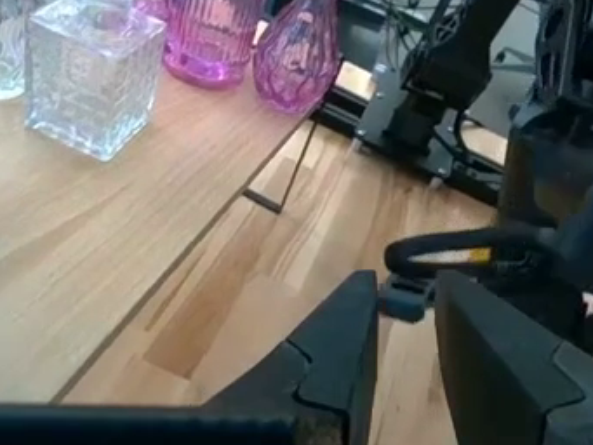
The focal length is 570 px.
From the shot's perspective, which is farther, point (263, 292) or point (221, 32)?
point (263, 292)

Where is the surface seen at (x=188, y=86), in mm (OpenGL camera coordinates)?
(-75, 97, -408)

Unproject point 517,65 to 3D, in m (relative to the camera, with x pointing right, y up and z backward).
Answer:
(1.295, 0.923, -3.138)

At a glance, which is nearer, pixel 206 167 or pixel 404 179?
pixel 206 167

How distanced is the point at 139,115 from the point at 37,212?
8.8cm

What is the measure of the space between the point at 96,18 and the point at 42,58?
0.114 feet

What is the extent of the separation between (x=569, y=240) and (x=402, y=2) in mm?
2870

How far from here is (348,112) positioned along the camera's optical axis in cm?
71.3

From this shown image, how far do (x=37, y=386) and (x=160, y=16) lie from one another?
0.272 meters

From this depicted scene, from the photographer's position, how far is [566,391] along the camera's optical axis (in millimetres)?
59

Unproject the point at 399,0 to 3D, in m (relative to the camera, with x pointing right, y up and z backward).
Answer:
(0.531, 1.145, -2.818)

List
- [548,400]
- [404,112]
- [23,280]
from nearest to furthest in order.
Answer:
[548,400]
[23,280]
[404,112]

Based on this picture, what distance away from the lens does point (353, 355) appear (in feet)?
0.230

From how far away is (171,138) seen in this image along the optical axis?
0.362 m

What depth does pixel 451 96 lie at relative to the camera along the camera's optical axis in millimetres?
621

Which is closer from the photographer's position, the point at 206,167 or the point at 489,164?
the point at 206,167

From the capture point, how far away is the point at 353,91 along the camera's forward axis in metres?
0.756

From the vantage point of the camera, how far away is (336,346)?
2.88 inches

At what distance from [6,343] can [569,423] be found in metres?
0.239

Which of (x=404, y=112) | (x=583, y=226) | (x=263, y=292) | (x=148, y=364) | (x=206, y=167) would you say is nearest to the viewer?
(x=583, y=226)

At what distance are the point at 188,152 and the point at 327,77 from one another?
4.66 inches

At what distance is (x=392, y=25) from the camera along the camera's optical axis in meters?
2.640

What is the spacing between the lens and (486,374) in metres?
0.074
